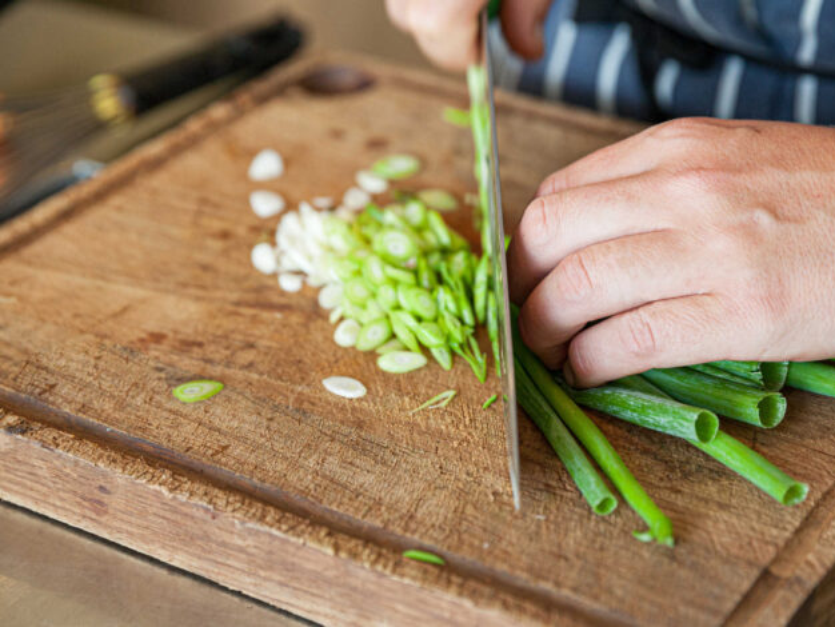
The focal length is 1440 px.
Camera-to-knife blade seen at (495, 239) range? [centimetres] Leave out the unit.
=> 52
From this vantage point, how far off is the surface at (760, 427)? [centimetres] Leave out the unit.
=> 52
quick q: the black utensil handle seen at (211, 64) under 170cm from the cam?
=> yes
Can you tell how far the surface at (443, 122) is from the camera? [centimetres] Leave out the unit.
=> 72
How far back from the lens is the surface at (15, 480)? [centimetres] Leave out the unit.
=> 53
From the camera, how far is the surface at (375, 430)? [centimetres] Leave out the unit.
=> 53
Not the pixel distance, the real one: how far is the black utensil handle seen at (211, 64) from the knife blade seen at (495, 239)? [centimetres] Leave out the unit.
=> 34
